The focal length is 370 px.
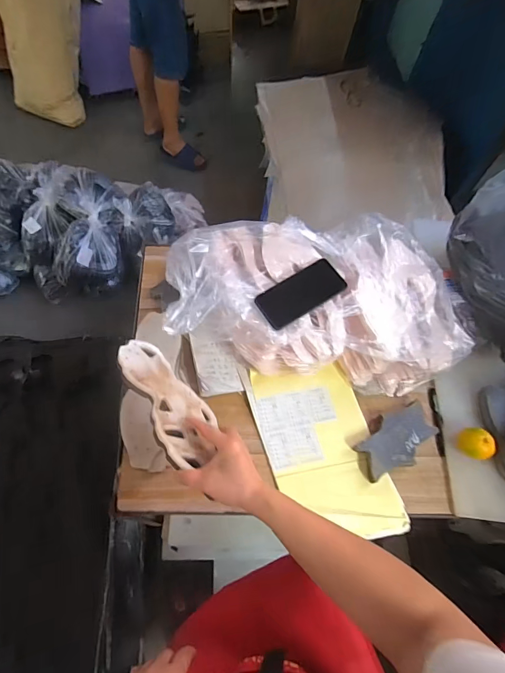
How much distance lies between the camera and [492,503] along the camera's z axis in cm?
66.6

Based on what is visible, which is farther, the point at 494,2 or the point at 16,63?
the point at 16,63

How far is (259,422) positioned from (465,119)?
150.5 centimetres

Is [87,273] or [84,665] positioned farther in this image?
[87,273]

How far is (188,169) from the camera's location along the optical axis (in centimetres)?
200.7

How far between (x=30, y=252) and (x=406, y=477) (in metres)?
1.51

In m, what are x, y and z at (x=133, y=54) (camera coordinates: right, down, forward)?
(-0.564, -1.285, 1.750)

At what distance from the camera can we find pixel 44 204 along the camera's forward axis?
1448mm

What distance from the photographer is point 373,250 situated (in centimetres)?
77.0

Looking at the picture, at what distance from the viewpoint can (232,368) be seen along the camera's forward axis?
73.4 cm

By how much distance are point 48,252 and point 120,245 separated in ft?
0.95

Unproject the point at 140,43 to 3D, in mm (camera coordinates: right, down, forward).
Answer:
(-490, -1230, 1619)

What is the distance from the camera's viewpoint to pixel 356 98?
1559mm

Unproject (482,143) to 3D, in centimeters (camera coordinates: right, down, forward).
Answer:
(81.1, -67.9, 149.2)

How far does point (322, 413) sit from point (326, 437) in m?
0.05

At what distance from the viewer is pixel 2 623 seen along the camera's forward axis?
73.8 cm

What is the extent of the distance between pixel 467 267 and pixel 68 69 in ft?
7.14

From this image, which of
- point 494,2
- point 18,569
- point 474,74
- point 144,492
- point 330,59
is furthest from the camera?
point 330,59

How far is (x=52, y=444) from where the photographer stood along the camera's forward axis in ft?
3.07

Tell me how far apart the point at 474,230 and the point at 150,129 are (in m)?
1.79

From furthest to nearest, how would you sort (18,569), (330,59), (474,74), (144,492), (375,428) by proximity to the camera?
(330,59) > (474,74) > (18,569) > (375,428) > (144,492)

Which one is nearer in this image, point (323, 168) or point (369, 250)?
point (369, 250)

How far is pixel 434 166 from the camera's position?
1.45 metres
